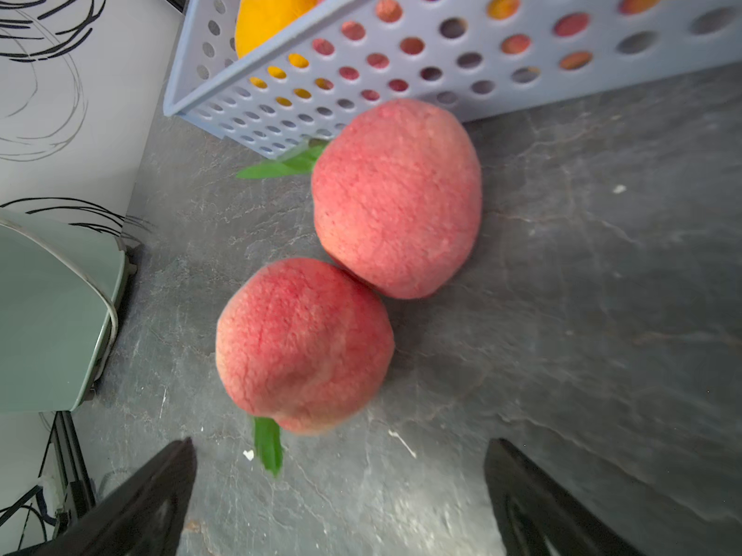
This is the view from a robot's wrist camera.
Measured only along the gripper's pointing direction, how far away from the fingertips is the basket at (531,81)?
About 2.8in along the axis.
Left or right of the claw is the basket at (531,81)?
Right, I think.
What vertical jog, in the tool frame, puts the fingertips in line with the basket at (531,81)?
I'd say 3.8in up.
